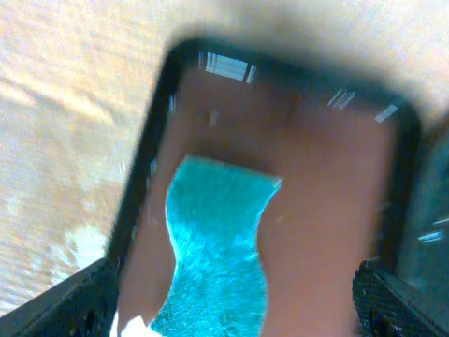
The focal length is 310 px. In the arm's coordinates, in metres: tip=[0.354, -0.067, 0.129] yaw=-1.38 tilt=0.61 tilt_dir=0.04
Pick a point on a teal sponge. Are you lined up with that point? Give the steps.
Teal sponge: at (214, 233)
Going straight down, the gripper lands at: (217, 242)
Error right in the picture ~ -0.002 m
Error up in the picture ~ 0.005 m
Picture right, in the arm's axes = (cos(yaw), sin(yaw)) = (cos(-1.38), sin(-1.38)) = (0.190, -0.982)
Picture up, in the arm's axes = (-sin(yaw), cos(yaw)) = (0.982, 0.190)
Move = error right * picture right + error up * picture up = -0.002 * (0.190, -0.982) + 0.005 * (0.982, 0.190) = (0.005, 0.003) m
Target = tip + move = (0.354, -0.067) + (0.005, 0.003) = (0.359, -0.064) m
Distance to move = sqrt(0.005**2 + 0.003**2) = 0.006 m
Lined up (within 0.02 m)? 0.006 < 0.02, so yes
